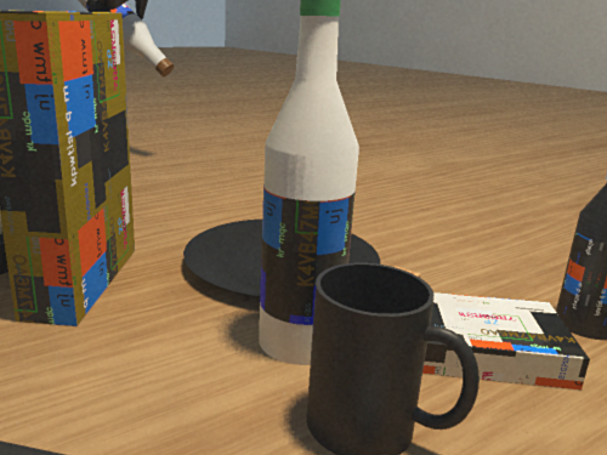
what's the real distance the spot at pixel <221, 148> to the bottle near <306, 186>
about 841 mm
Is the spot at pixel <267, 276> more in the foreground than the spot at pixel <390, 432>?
no
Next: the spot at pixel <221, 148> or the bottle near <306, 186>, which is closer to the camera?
the bottle near <306, 186>
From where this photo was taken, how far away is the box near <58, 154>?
about 456 mm
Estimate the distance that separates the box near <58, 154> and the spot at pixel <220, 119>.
about 1145 mm
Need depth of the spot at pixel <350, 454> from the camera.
about 386 mm
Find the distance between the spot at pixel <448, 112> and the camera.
about 1858 mm
